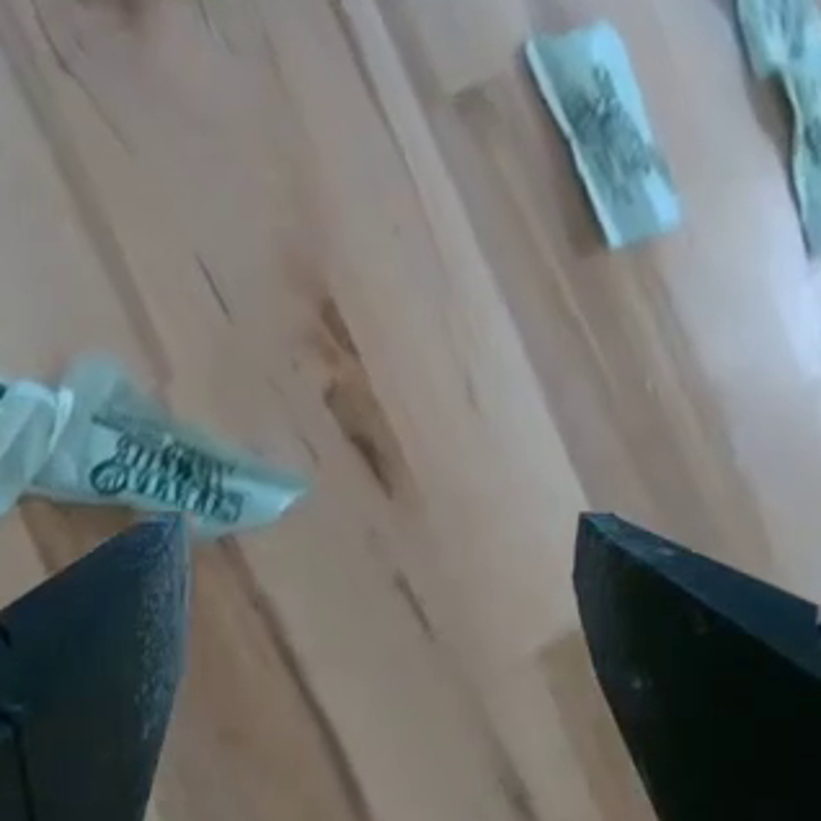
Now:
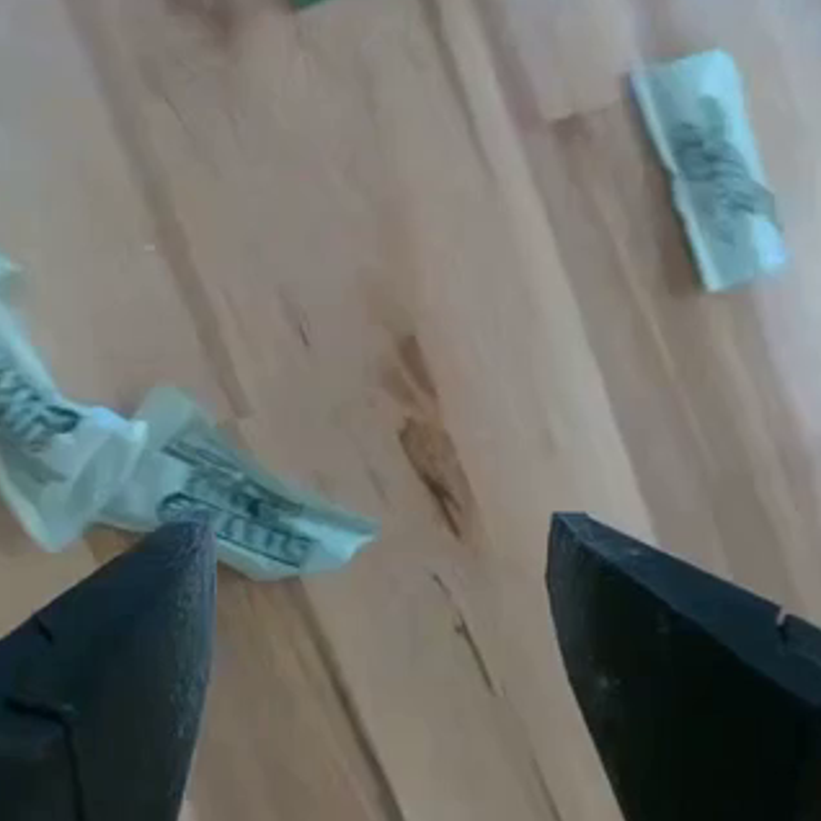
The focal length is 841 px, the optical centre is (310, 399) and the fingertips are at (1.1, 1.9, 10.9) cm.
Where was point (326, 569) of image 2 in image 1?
[259, 525]
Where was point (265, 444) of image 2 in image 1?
[192, 408]
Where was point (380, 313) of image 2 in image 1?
[299, 278]
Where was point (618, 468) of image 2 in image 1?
[541, 422]
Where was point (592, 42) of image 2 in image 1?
[485, 17]
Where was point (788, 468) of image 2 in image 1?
[702, 417]
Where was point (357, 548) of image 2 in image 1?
[289, 504]
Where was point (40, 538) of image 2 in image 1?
out of view
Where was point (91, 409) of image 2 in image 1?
[16, 381]
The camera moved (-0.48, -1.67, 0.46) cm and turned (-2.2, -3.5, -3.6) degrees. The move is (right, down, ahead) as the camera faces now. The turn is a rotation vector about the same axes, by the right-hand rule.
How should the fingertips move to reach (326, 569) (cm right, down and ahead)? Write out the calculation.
Match in image 1: (259, 525)
Lens distortion: small
Corrected for the turn = (259, 525) rotated by (2.2, 3.5, 3.6) degrees = (304, 490)
Parallax in y = 490 - 569 = -79 px
Pixels from centre = 490 - 399 = 91 px
Depth = (focal length · move down - pixels from centre · move ahead) / parallax = (841 · (-1.67) - 91 · 0.46) / (-79) = (-1404.47 - 41.86) / (-79) = -1446.33 / (-79) = 18.3 cm
Right of the camera = (x - centre x) · depth / focal length = (326 - 310) · 18.3 / 841 = 0.3 cm
Down from the camera = (y - centre y) · depth / focal length = (569 - 399) · 18.3 / 841 = 3.7 cm
Offset = (right, down, depth) - fingertips = (0.3, 3.7, 18.3) - (1.1, 1.9, 10.9) = (-0.8, 1.8, 7.4) cm
Would closing now pinch that exact spot? no
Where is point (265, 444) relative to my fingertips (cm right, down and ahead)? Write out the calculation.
Match in image 1: (192, 408)
Lens distortion: small
Corrected for the turn = (192, 408) rotated by (2.2, 3.5, 3.6) degrees = (245, 370)
Parallax in y = 370 - 444 = -74 px
Pixels from centre = 370 - 399 = -29 px
Depth = (focal length · move down - pixels from centre · move ahead) / parallax = (841 · (-1.67) - (-29) · 0.46) / (-74) = (-1404.47 - (-13.34)) / (-74) = -1391.13 / (-74) = 18.8 cm
Right of the camera = (x - centre x) · depth / focal length = (265 - 310) · 18.8 / 841 = -1.0 cm
Down from the camera = (y - centre y) · depth / focal length = (444 - 399) · 18.8 / 841 = 1.0 cm
Offset = (right, down, depth) - fingertips = (-1.0, 1.0, 18.8) - (1.1, 1.9, 10.9) = (-2.1, -0.9, 7.9) cm
Would closing now pinch that exact spot? no
